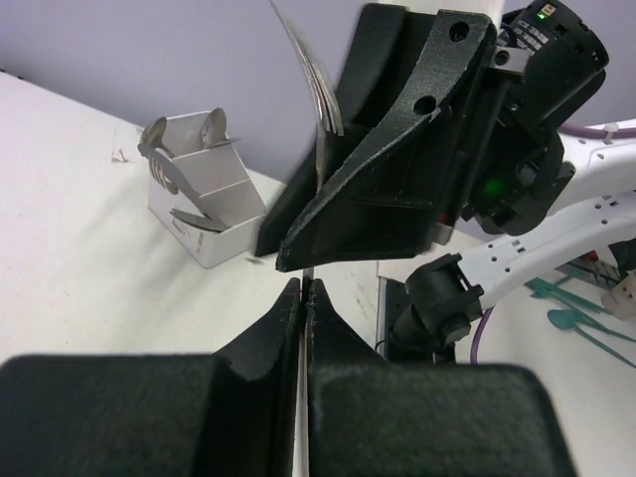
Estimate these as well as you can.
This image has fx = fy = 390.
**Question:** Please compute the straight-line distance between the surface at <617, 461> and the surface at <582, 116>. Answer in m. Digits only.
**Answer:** 0.518

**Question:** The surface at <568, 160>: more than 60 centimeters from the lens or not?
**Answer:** No.

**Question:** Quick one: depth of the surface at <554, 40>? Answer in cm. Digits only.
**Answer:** 20.2

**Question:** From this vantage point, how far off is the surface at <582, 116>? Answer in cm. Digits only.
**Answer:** 61.9

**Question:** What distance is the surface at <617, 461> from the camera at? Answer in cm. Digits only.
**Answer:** 54.2

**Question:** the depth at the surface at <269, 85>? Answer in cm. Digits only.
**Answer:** 63.7

